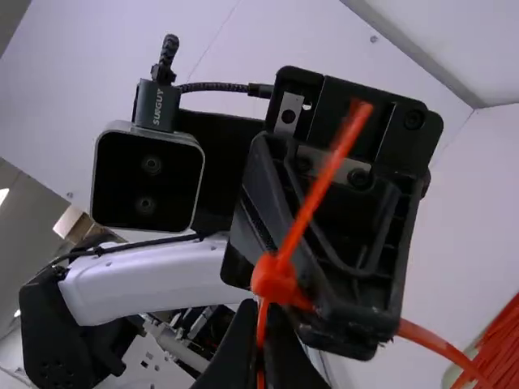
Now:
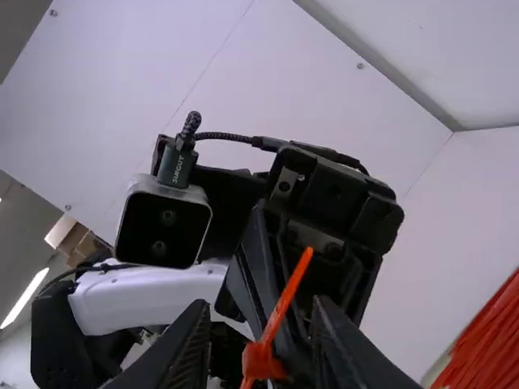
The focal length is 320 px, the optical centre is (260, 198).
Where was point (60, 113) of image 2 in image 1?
[57, 96]
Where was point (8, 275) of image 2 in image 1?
[19, 266]
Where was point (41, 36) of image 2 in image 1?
[33, 15]
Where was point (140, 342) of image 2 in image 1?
[143, 334]
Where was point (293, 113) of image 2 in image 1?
hidden
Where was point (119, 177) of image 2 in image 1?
hidden
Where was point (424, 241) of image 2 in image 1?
[444, 224]
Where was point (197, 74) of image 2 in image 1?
[199, 51]
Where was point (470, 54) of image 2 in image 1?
[499, 18]
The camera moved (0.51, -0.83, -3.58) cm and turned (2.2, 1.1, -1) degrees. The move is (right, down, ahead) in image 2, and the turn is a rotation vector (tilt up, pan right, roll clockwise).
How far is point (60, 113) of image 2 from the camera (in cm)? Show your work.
In image 1: (57, 96)
Lens distortion: small
Corrected for the turn = (57, 96) rotated by (-2.2, -1.1, 1) degrees = (52, 105)
Disparity in x = 52 - 60 = -8 px, too small to triangulate
Estimated depth ≈ 79.0 cm
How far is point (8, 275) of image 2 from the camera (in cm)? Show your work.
In image 1: (19, 266)
Lens distortion: small
Corrected for the turn = (19, 266) rotated by (-2.2, -1.1, 1) degrees = (6, 276)
Disparity in x = 6 - 8 = -2 px, too small to triangulate
Estimated depth ≈ 347.0 cm
